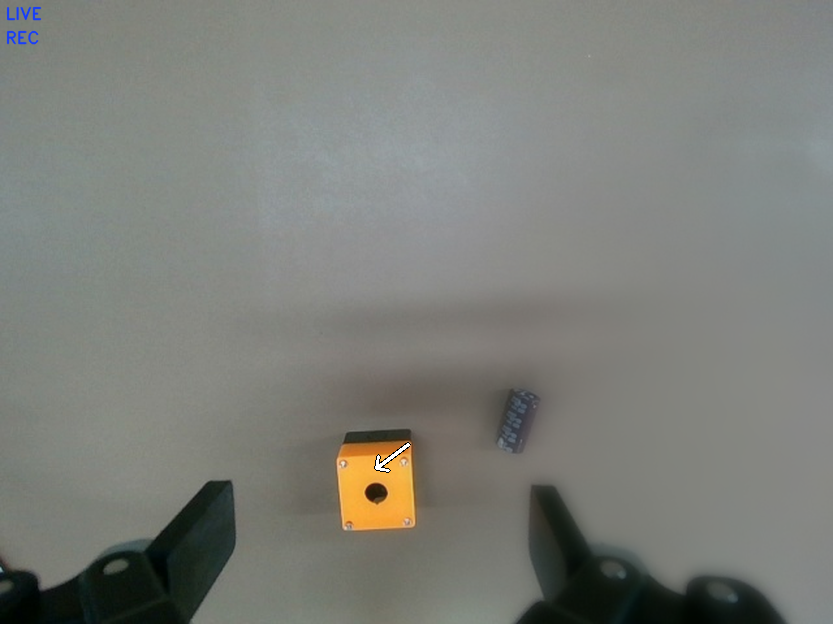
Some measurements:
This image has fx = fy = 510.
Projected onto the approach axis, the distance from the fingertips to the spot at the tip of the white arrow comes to 31.4 cm.
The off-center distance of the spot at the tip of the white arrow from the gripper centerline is 2.8 cm to the left.
